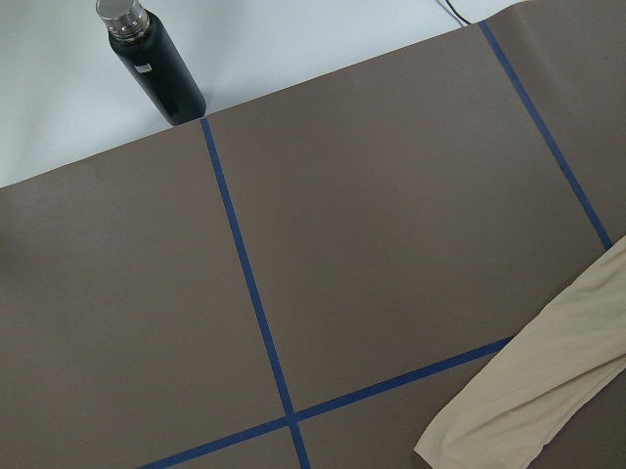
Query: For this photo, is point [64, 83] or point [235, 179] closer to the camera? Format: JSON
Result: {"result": "point [235, 179]"}
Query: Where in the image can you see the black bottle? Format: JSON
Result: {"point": [154, 65]}
